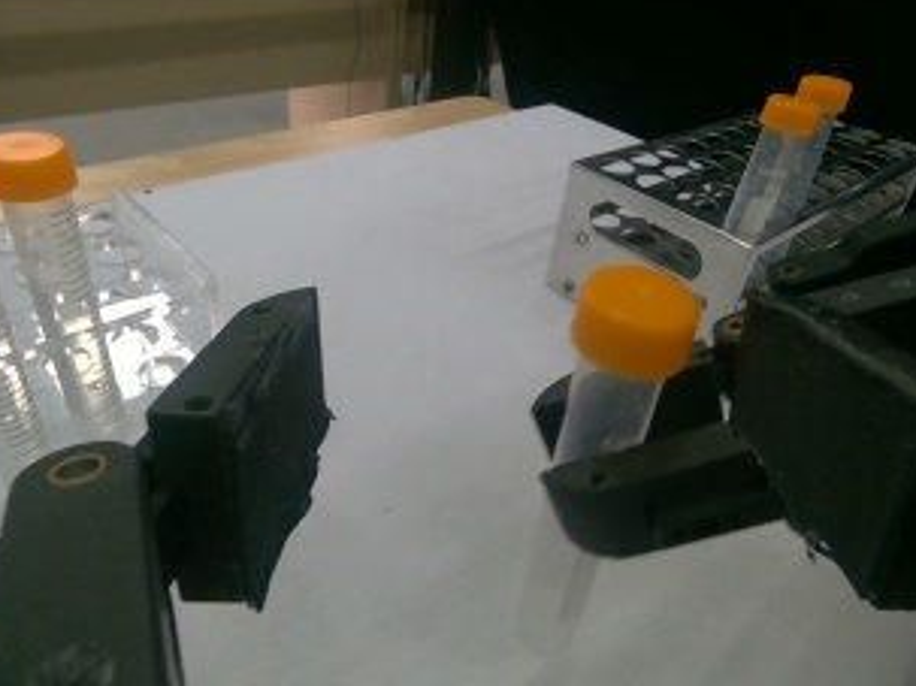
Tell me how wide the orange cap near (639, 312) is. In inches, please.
0.8 in

